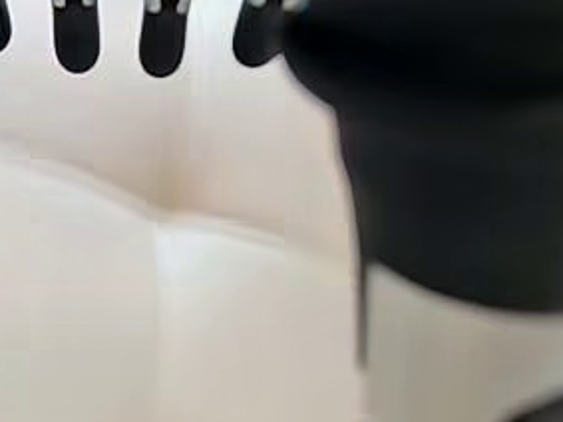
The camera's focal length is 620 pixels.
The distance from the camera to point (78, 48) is 19.2 centimeters.
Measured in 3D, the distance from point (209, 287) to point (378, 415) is 25.3 centimeters.
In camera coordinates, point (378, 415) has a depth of 8.5 centimeters.
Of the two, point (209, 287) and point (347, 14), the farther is point (209, 287).
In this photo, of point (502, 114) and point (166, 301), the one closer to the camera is point (502, 114).
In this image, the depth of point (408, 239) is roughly 6.9 centimeters.
